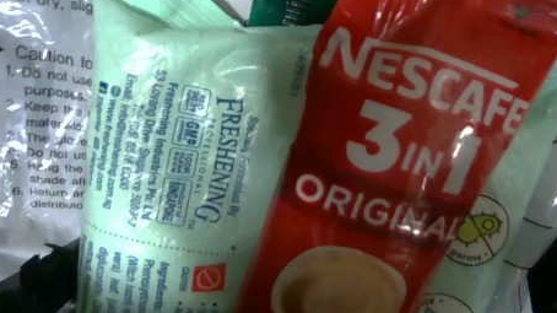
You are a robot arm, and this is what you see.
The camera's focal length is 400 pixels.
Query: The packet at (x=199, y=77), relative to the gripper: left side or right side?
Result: left
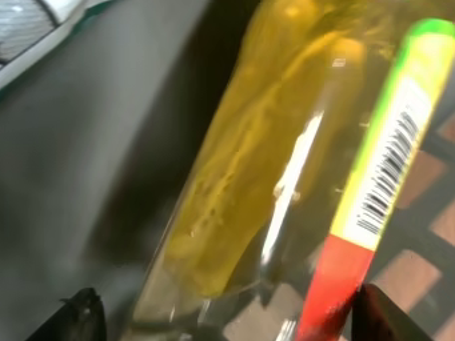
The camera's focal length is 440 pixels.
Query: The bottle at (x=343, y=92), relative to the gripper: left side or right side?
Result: right
